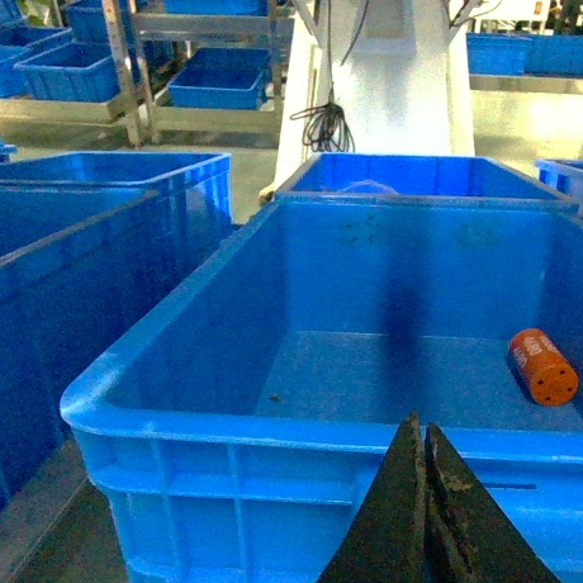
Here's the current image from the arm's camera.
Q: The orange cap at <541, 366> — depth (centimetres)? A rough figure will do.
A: 47 cm
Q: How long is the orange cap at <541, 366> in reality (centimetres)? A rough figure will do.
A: 9 cm
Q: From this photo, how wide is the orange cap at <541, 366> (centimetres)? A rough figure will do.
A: 4 cm
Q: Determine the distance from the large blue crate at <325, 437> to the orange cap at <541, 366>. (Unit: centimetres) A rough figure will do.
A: 35 cm
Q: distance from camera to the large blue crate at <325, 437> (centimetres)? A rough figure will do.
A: 17 cm
